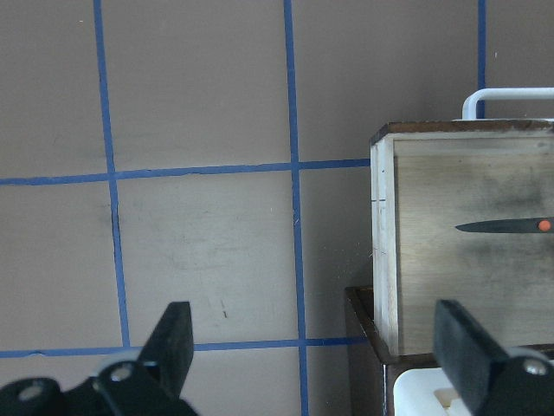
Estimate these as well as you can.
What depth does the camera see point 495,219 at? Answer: 41 centimeters
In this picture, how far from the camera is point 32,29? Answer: 51 centimeters
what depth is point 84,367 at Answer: 55 centimeters
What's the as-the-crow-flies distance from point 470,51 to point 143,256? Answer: 50 centimeters
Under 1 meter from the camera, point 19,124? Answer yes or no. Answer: Yes
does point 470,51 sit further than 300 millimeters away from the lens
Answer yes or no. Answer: Yes
